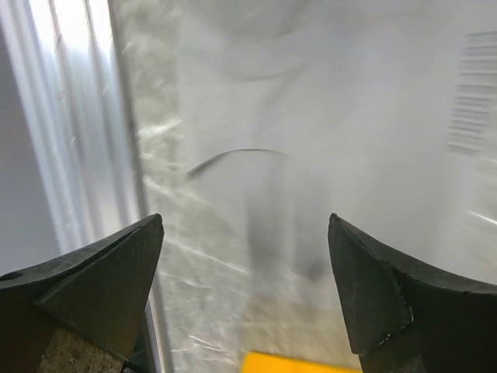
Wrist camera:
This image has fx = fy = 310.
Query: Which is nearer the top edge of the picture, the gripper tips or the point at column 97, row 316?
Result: the gripper tips
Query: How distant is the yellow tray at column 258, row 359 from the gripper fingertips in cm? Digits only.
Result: 21.0
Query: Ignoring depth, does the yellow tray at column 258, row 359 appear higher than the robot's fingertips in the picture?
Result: no
